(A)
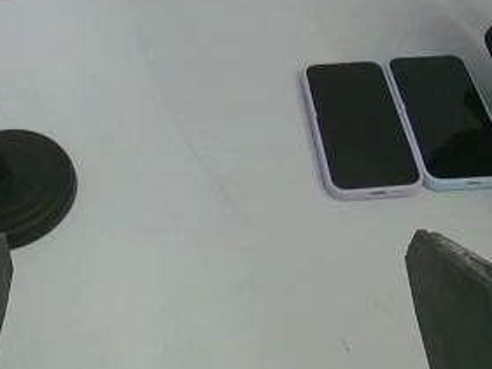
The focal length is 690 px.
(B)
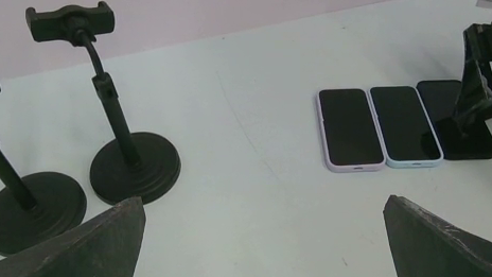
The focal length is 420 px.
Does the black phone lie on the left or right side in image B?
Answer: Right.
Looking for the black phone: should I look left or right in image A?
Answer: Right.
